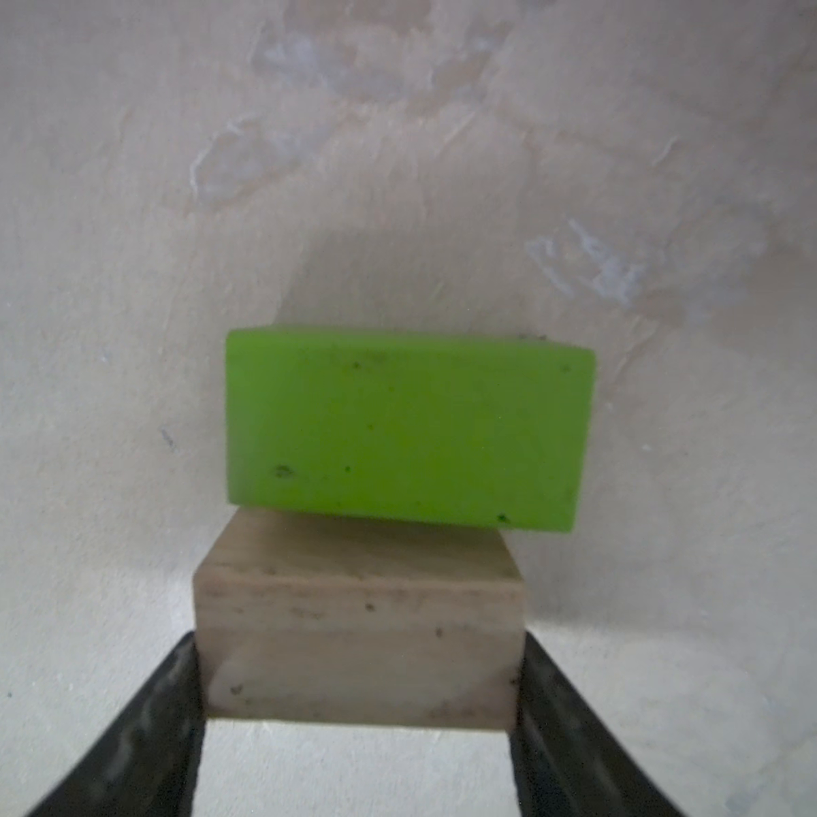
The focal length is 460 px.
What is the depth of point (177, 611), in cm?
12.1
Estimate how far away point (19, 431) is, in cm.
11.6
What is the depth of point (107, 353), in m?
0.11
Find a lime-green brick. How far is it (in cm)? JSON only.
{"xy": [374, 423], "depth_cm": 7.7}
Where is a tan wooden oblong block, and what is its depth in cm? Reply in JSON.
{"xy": [361, 619], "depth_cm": 8.1}
